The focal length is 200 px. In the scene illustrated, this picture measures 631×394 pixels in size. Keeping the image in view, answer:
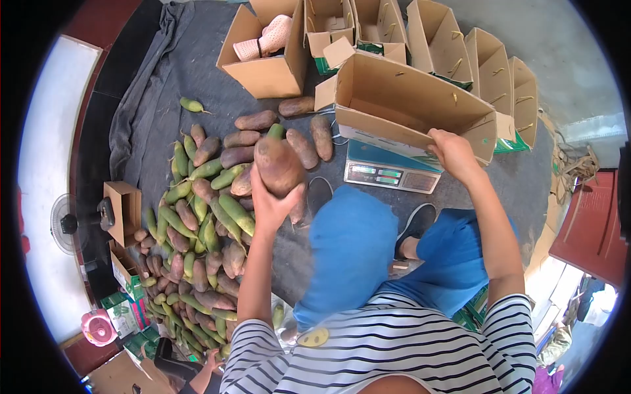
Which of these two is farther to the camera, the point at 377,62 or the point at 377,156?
the point at 377,156

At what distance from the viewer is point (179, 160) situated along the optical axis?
73.9 cm

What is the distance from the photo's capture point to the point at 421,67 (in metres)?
0.457

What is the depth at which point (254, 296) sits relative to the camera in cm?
32.8

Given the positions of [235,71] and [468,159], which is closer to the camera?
[468,159]

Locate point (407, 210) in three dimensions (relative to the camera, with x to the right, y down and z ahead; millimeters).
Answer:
(303, 66, 716)

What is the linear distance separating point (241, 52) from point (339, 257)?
60.0cm

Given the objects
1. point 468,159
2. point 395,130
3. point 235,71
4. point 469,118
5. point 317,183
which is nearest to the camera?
point 468,159

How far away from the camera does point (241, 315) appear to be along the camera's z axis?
318 mm

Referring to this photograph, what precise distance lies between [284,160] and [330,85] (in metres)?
0.191

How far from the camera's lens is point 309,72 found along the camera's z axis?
0.717 meters

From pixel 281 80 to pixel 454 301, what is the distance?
0.798m

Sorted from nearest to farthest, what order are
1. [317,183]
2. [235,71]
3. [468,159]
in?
[468,159] → [235,71] → [317,183]

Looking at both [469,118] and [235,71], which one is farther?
[235,71]

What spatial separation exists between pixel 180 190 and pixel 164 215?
156 millimetres

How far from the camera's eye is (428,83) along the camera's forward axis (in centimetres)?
36.9

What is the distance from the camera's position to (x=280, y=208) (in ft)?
1.135

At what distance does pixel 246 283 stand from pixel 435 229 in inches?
19.36

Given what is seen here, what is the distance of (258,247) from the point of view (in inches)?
13.76

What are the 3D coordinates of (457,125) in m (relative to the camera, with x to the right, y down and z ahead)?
(0.386, -0.198, 0.485)

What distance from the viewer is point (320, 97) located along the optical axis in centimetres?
39.1

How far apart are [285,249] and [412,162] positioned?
0.561 m

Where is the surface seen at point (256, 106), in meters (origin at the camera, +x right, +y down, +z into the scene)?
(-0.285, -0.350, 0.731)
